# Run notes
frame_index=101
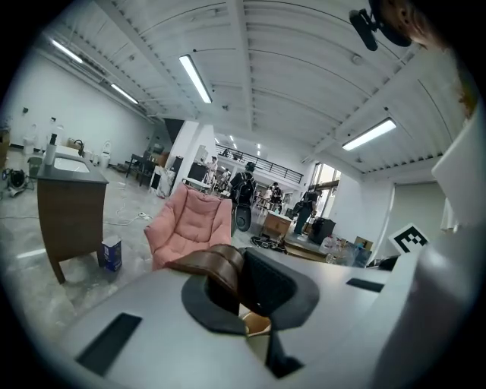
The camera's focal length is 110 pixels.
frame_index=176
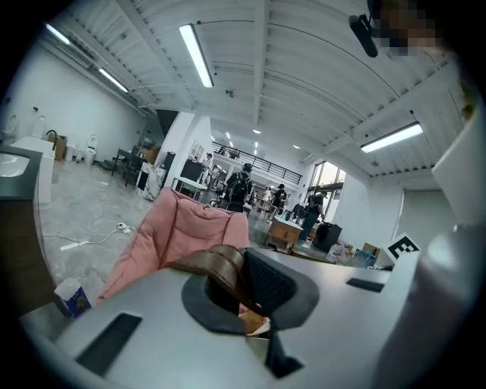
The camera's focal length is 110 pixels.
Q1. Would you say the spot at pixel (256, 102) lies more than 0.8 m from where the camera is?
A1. Yes

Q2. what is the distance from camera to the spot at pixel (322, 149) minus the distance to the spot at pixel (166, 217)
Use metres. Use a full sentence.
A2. Taking the spot at pixel (166, 217) as the reference, the spot at pixel (322, 149) is farther away by 1.85 m.

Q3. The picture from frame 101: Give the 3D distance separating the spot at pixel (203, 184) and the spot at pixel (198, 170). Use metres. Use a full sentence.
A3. The distance separating the spot at pixel (203, 184) and the spot at pixel (198, 170) is roughly 0.57 m.

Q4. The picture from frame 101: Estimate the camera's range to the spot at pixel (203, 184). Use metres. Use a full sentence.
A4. The image puts the spot at pixel (203, 184) at a depth of 3.08 m.

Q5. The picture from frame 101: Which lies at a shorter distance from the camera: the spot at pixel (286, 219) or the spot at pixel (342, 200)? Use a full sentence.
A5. Of the spot at pixel (286, 219) and the spot at pixel (342, 200), the shallower in depth is the spot at pixel (286, 219).

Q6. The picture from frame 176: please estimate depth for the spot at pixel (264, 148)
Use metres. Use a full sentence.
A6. Relative to the camera, the spot at pixel (264, 148) sits at a depth of 4.70 m.

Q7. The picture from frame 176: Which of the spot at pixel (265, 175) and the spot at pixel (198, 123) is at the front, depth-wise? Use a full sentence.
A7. Comparing the spot at pixel (265, 175) with the spot at pixel (198, 123), the nearer to the camera is the spot at pixel (198, 123).

